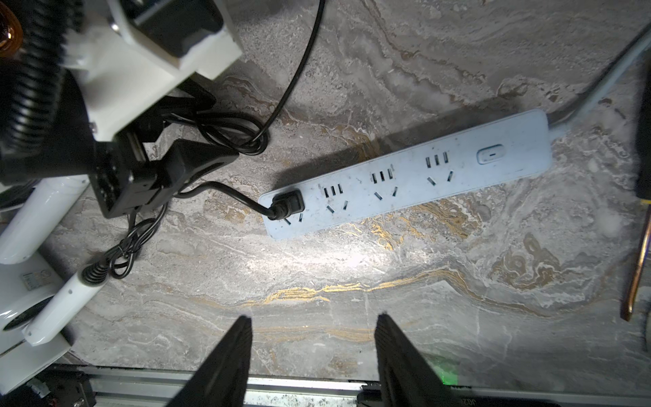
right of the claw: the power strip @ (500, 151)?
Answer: Yep
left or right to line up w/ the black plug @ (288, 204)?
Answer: Left
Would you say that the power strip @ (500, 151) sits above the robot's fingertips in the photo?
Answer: Yep
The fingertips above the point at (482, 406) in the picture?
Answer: Yep
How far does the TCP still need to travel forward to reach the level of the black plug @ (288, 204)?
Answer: 10.9 centimeters
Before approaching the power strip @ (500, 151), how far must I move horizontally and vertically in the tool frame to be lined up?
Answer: Right 13.4 centimeters / up 4.3 centimeters
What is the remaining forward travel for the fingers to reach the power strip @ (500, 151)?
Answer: 10.2 centimeters
